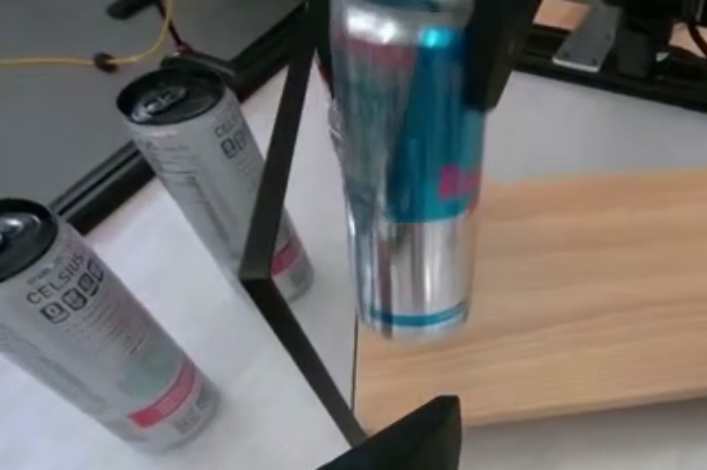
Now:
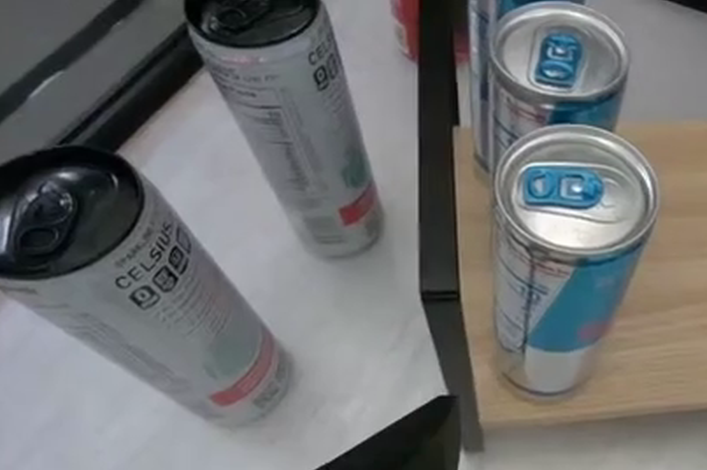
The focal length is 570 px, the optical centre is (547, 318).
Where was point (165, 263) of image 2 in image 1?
[74, 286]
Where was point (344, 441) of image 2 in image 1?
[259, 462]
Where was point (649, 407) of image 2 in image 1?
[519, 408]
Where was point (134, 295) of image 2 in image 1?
[44, 310]
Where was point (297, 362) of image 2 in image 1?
[224, 394]
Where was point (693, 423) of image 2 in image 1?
[582, 433]
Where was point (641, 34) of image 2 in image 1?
[550, 112]
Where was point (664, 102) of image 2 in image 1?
[568, 165]
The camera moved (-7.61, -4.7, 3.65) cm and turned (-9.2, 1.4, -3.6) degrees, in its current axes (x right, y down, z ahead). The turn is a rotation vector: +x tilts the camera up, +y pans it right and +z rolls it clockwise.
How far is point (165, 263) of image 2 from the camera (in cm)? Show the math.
Match in image 1: (74, 286)
Lens distortion: too large to triangulate
Depth ≈ 20.1 cm
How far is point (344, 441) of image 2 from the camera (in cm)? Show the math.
Match in image 1: (259, 462)
Lens distortion: small
Without the rotation = (259, 462) rotated by (9.2, -1.4, 3.6) degrees = (243, 351)
Parallax in x = 243 − 344 = -101 px
Pixels from centre = 243 − 547 = -304 px
Depth = (focal length × move right − pixels from centre × move ahead) / parallax = (570 × (-7.61) − (-304) × 3.65) / (-101) = (-4337.7 − (-1109.6)) / (-101) = -3228.1 / (-101) = 32.0 cm
